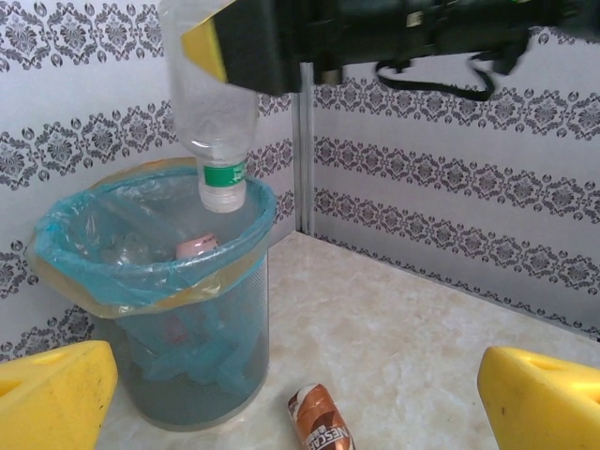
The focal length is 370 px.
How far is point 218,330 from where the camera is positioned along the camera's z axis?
1.398ft

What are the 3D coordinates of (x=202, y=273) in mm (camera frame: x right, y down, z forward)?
(-87, 43, 353)

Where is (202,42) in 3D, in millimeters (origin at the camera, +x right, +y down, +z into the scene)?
(-54, -110, 217)

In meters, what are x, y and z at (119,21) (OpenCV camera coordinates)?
(-0.242, -0.288, 0.507)

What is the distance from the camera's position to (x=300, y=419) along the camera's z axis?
452 mm

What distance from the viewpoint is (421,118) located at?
2.336ft

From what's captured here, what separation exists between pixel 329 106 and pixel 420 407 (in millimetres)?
617

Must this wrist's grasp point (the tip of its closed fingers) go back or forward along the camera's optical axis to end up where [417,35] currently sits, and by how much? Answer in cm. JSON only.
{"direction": "forward", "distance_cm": 12.0}

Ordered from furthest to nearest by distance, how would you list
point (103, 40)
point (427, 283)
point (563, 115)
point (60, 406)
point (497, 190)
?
point (427, 283) → point (497, 190) → point (563, 115) → point (103, 40) → point (60, 406)

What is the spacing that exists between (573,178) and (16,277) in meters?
0.852

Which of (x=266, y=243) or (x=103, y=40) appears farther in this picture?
(x=103, y=40)

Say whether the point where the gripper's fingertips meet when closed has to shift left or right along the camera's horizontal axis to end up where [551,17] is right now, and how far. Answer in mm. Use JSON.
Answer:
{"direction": "right", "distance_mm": 137}

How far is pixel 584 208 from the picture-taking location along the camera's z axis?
0.606 metres

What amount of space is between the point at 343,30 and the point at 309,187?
2.383 feet

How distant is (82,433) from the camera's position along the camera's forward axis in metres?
0.082

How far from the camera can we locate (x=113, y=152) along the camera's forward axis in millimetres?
552

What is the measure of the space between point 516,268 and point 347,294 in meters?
0.332

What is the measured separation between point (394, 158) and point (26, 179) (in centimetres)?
64.3

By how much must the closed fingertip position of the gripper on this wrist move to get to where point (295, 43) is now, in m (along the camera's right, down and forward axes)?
(0.000, -0.142, 0.122)

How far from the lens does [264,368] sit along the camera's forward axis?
1.792ft

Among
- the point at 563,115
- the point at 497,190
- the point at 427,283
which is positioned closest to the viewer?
the point at 563,115

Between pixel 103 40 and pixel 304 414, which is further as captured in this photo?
pixel 103 40

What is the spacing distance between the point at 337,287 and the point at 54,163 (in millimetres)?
530

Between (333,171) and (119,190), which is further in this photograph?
(333,171)

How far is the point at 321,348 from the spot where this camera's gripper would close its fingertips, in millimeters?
547

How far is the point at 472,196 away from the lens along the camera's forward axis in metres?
0.711

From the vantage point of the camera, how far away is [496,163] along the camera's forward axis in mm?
663
